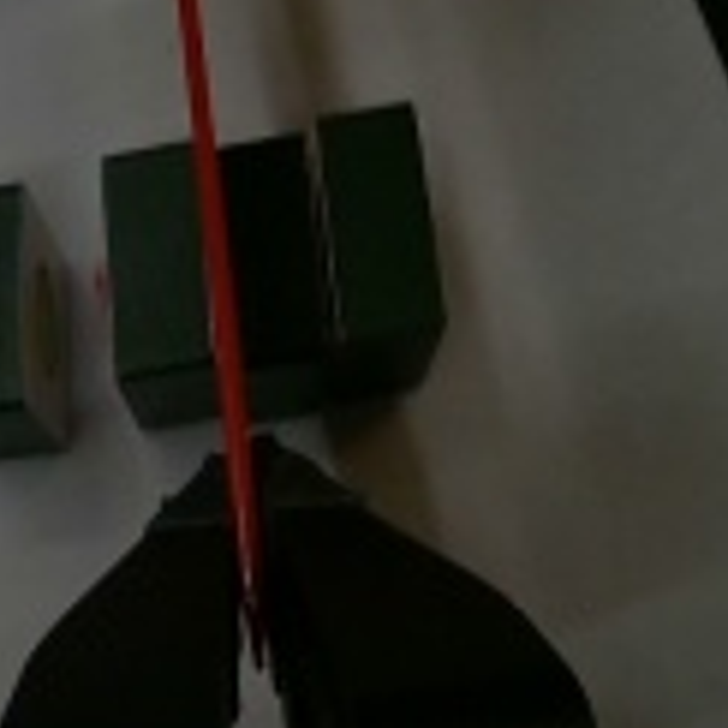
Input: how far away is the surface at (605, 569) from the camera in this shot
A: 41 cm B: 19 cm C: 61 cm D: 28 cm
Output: B
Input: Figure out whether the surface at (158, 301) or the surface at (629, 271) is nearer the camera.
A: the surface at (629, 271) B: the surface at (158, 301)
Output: B
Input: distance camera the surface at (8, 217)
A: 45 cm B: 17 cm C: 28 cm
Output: B
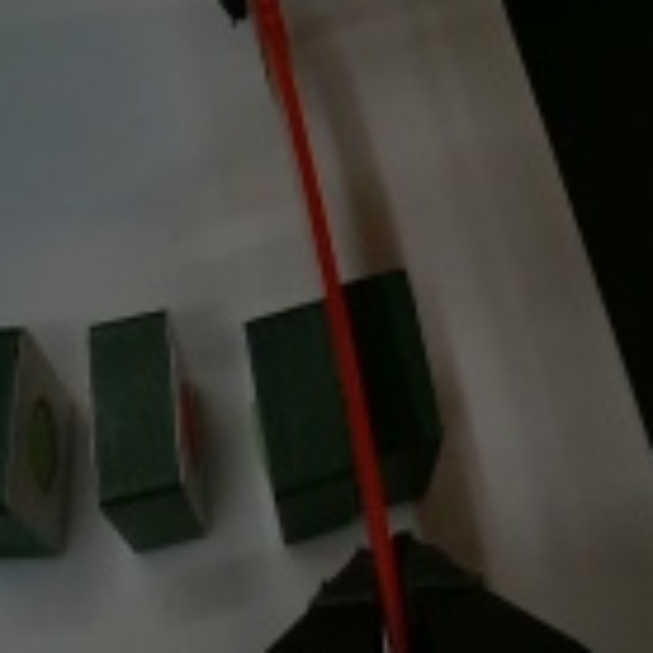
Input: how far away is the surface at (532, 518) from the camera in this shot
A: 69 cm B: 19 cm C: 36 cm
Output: B
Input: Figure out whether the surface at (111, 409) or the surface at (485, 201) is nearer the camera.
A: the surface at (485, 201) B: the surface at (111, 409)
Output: B
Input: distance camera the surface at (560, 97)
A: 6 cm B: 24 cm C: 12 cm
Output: B
